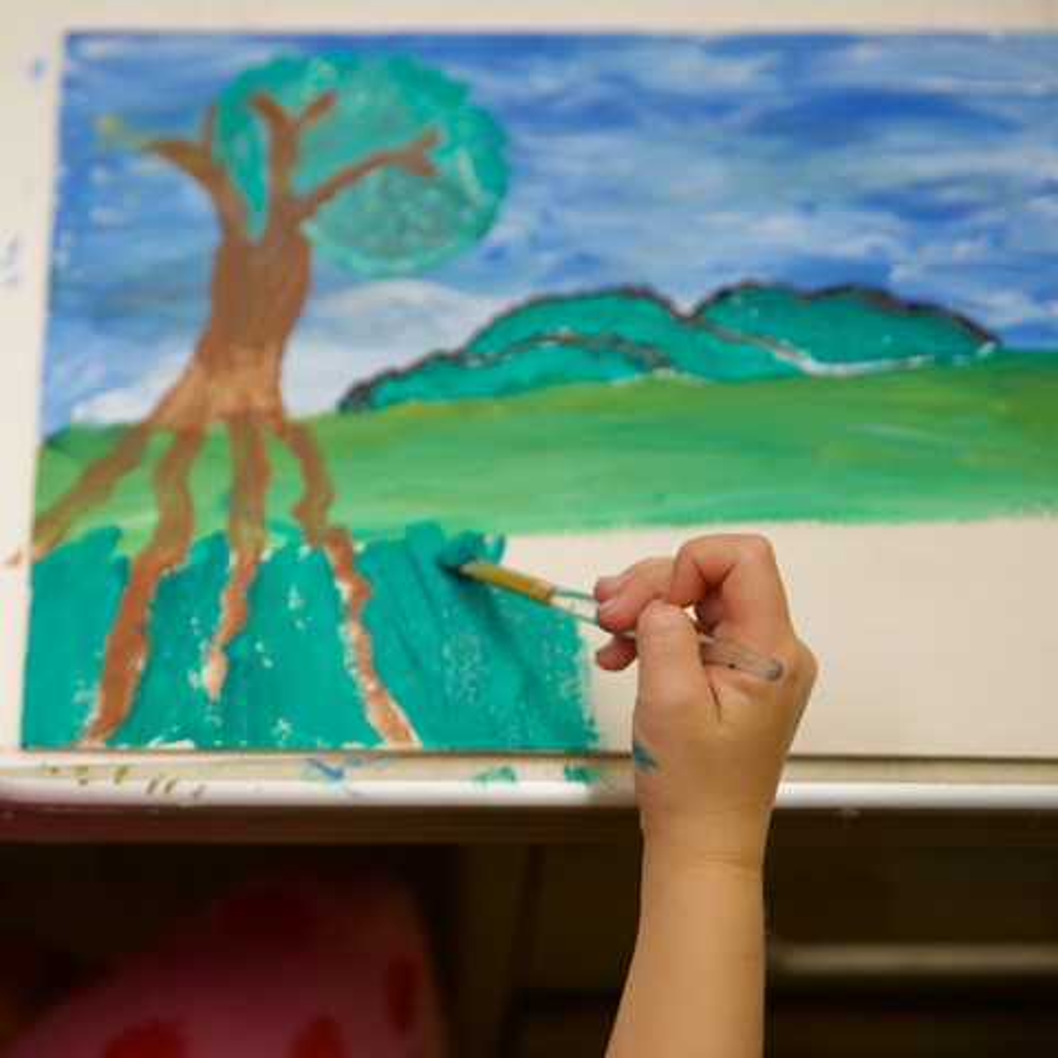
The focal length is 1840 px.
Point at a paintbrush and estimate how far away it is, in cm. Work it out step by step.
Pixel: (591, 609)
Opposite edges: (437, 556), (781, 671)
Size in pixels = √((781 − 437)² + (671 − 556)²) = 363 px
Actual size ≈ 12.5 cm
Depth = focal length × actual size / size in pixels = 1840 × 12.5 / 363 = 63.4 cm
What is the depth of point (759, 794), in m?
0.586
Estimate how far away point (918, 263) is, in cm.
69.7
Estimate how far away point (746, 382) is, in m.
0.679
